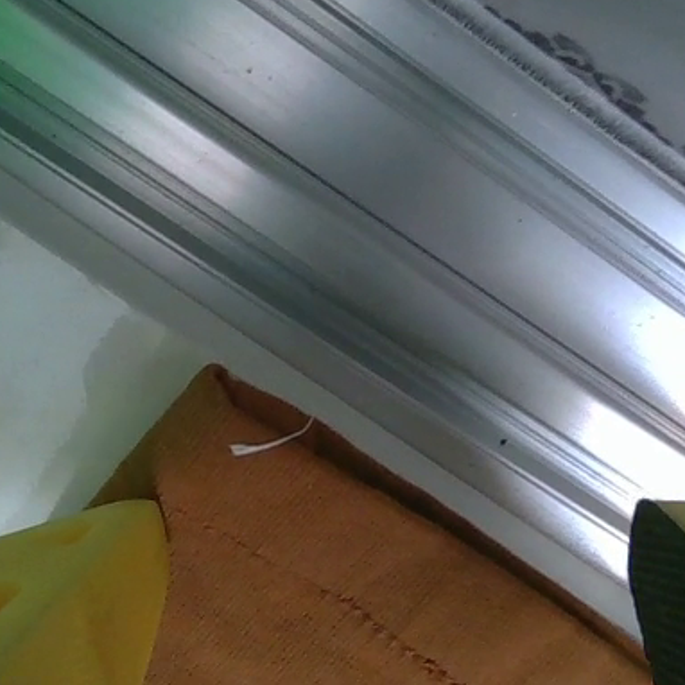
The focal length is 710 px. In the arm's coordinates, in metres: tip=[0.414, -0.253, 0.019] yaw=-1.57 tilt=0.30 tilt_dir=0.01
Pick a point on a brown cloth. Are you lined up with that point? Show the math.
Brown cloth: pixel (318, 578)
Going straight down, the gripper lands at: (404, 487)
Gap right in the picture ≈ -0.013 m
Gap up in the picture ≈ -0.012 m
Picture right, in the arm's axes = (cos(yaw), sin(yaw)) = (cos(-1.57), sin(-1.57)) = (0.001, -1.000)
Picture up, in the arm's axes = (-sin(yaw), cos(yaw)) = (1.000, 0.001)
Move = gap right × picture right + gap up × picture up = -0.013 × (0.001, -1.000) + (-0.012) × (1.000, 0.001) = (-0.012, 0.013) m
New position = tip + move = (0.414, -0.253) + (-0.012, 0.013) = (0.402, -0.240) m
Distance to move = √((-0.012)² + 0.013²) = 0.018 m
Lined up (within 0.02 m)? 0.018 < 0.02, so yes
